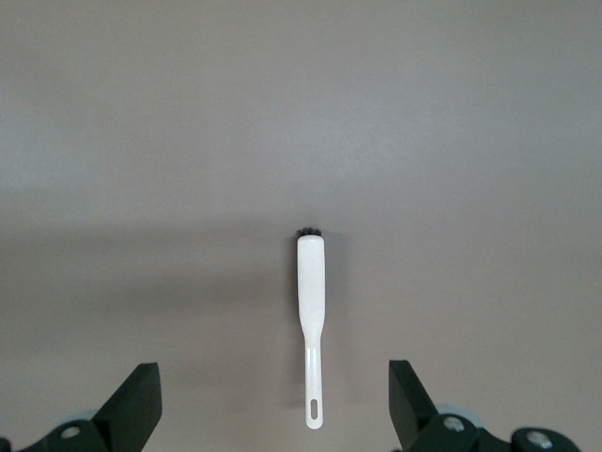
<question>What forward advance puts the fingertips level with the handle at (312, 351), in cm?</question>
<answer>Approx. 38.1 cm.</answer>
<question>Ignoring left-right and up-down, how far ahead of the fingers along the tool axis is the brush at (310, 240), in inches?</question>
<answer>Approx. 15.1 in.</answer>
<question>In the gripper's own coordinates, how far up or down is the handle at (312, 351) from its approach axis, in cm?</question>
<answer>Down 16.6 cm.</answer>
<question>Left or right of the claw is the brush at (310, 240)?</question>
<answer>Right.</answer>
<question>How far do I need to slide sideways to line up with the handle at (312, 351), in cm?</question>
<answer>Right 3.2 cm.</answer>
